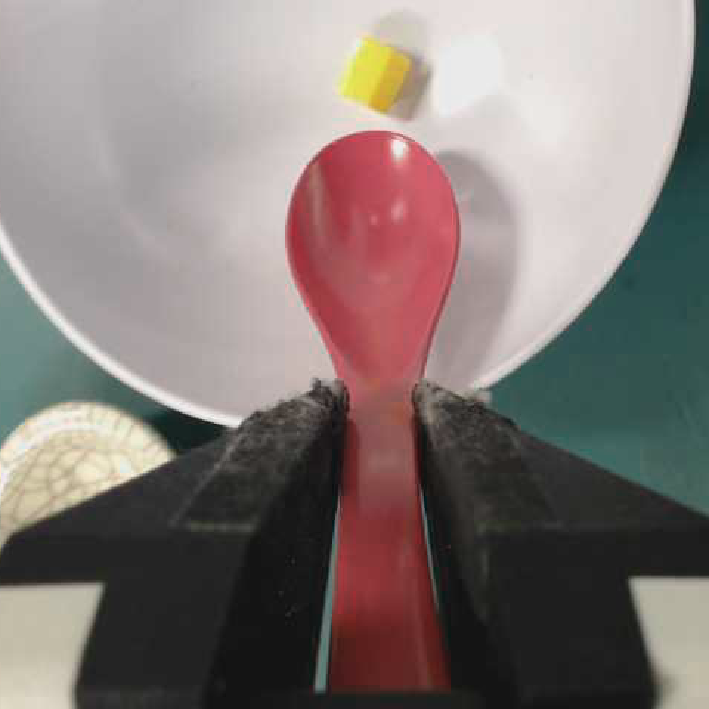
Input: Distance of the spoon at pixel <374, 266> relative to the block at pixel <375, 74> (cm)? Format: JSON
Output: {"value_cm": 6.1}
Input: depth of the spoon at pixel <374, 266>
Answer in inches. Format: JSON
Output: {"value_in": 7.5}
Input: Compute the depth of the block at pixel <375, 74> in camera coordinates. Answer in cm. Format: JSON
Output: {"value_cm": 22.7}
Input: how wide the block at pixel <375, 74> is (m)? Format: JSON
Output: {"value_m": 0.013}
